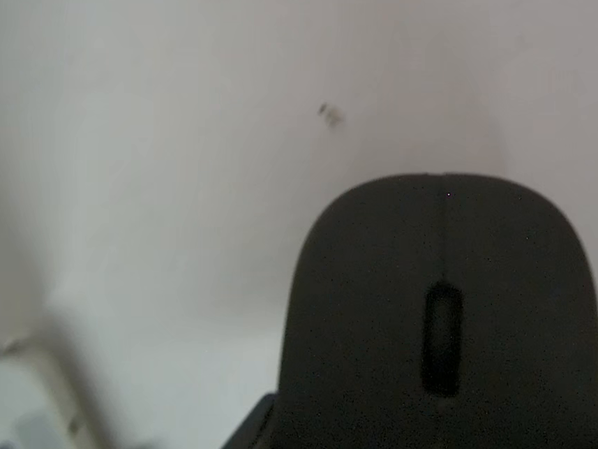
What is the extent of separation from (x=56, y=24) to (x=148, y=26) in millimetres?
21

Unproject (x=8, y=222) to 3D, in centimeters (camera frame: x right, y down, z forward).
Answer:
(-6.6, -0.2, 13.6)

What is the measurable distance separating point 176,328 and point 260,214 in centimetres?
3.5

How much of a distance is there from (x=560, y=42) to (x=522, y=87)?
1.3cm

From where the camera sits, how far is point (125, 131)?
124mm

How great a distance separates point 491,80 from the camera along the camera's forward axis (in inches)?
3.84

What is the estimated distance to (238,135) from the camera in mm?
117

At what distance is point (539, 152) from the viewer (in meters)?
0.098

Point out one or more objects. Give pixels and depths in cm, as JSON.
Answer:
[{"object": "black mouse", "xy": [441, 287], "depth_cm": 7.6}]

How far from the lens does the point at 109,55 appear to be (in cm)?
12.0

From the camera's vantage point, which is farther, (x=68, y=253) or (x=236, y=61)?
(x=68, y=253)

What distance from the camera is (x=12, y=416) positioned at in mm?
143

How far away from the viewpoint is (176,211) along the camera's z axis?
0.125 meters

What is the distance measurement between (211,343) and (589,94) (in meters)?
0.108

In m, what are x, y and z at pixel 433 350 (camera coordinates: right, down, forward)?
(0.023, 0.019, 0.078)

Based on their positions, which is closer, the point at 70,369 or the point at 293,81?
the point at 293,81

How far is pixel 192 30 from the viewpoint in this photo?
11.4 cm

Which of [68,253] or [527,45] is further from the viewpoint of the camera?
[68,253]
